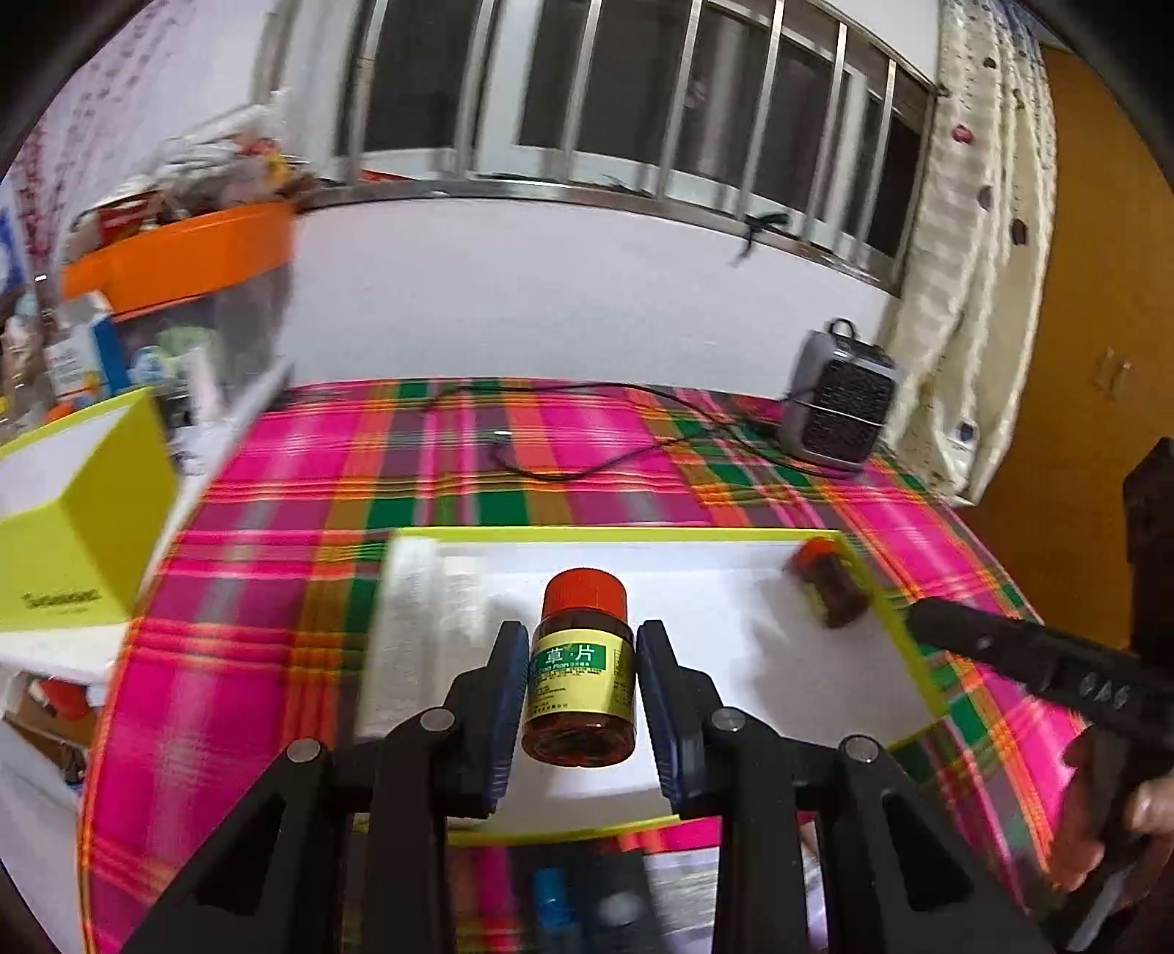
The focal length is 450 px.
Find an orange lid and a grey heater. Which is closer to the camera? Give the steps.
Orange lid: at (580, 588), depth: about 13.2 cm
Grey heater: at (845, 382), depth: about 36.0 cm
Depths: 13.2 < 36.0
Closer: orange lid
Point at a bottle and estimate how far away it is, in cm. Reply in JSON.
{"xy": [585, 650], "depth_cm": 11.0}
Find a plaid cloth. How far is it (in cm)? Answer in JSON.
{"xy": [242, 657], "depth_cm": 17.7}
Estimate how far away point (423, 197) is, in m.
0.441
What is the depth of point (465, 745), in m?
0.074
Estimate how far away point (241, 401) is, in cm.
38.6
